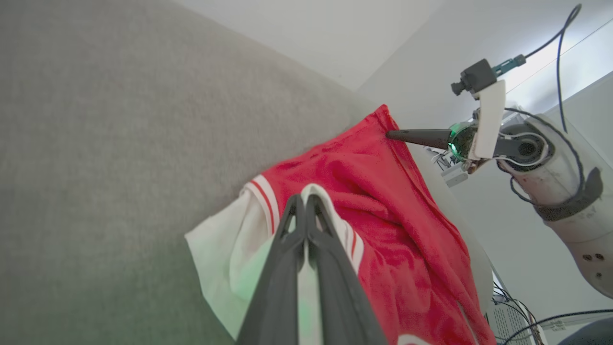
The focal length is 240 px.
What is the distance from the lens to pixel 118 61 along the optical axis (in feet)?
0.558

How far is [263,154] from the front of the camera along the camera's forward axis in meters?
0.203

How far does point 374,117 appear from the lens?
0.403 metres

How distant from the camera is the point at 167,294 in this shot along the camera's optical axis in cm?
11.7

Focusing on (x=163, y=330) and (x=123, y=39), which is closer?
(x=163, y=330)

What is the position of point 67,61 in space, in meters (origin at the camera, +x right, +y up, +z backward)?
(-0.157, 0.067, -0.148)

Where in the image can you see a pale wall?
(335, 38)

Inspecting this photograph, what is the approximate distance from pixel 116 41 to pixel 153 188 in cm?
13.3

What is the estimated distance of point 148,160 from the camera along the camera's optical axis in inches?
5.67

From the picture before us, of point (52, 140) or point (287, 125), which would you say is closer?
point (52, 140)

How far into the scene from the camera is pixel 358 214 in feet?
0.823

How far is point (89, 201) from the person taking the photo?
0.382 feet

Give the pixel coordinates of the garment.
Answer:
(383, 239)

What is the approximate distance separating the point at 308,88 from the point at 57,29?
24.7cm

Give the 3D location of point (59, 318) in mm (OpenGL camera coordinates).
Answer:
(-103, -65, -90)

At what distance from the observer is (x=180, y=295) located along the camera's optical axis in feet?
0.392

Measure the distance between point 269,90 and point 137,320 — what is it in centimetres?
22.5

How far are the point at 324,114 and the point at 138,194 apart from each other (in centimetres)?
22.6

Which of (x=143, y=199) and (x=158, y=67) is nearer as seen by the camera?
(x=143, y=199)
